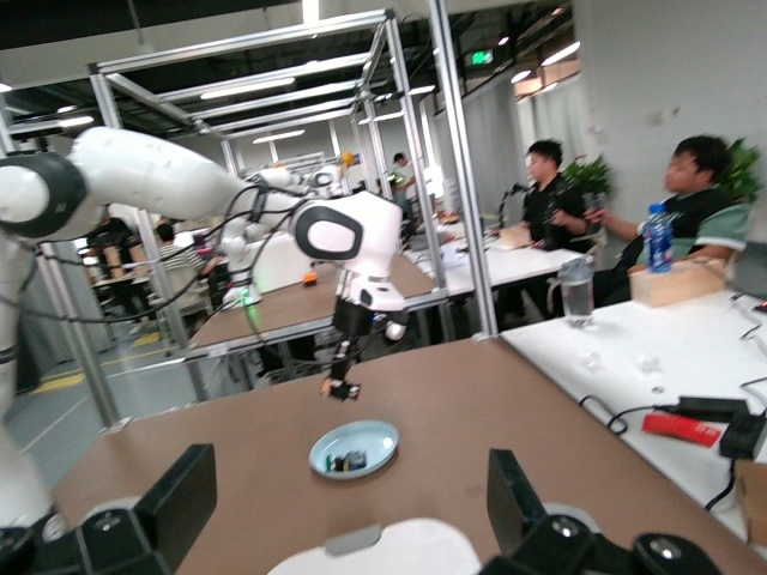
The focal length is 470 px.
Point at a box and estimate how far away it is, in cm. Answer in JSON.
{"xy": [693, 278], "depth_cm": 143.0}
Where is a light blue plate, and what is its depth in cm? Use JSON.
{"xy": [376, 437], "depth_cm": 99.9}
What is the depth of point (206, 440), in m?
1.151
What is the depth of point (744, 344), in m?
1.090
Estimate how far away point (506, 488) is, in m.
0.127
